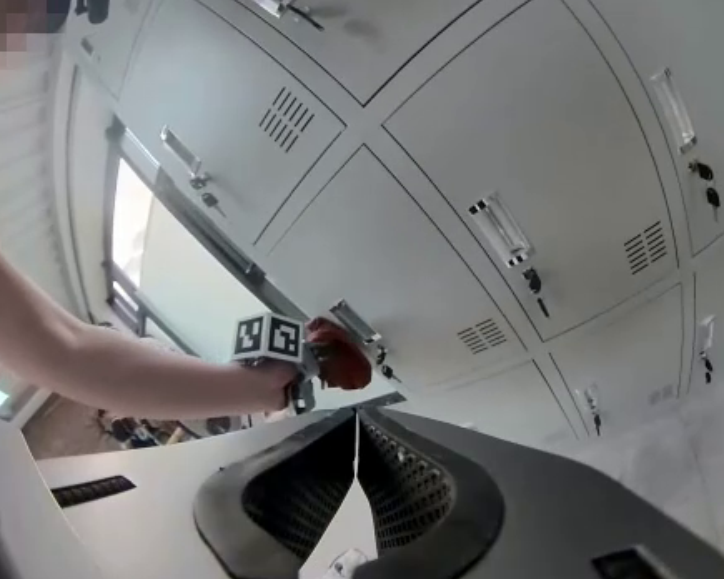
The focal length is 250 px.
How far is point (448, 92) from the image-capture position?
0.727 feet

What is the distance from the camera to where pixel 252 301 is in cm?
174.2

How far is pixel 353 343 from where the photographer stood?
0.47 meters

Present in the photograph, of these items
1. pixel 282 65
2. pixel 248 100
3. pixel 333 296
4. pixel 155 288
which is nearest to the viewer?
pixel 282 65

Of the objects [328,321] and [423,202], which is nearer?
[423,202]

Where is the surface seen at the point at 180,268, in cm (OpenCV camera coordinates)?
(-148.9, -17.0, 178.1)

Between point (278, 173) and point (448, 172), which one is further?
point (278, 173)

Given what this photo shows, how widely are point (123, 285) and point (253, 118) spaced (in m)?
3.37

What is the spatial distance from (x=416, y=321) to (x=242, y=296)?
1.65m

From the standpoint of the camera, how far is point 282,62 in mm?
236

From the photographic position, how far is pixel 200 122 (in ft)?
0.99

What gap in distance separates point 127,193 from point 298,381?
2.36m

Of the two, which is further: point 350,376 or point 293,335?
point 350,376

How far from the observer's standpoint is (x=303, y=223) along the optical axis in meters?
0.36

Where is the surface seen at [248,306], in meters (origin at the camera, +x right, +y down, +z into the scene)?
(-0.850, 0.133, 1.782)

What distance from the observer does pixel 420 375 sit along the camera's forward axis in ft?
1.61

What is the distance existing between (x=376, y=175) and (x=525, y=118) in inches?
7.17

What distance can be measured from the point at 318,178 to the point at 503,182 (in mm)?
231

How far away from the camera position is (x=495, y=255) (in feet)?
1.02

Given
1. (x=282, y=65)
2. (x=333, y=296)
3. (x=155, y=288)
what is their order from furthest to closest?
(x=155, y=288) → (x=333, y=296) → (x=282, y=65)

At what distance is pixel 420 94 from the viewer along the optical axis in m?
0.23

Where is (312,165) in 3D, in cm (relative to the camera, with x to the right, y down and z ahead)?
(-6.5, -16.4, 30.8)

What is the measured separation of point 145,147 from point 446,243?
0.57m
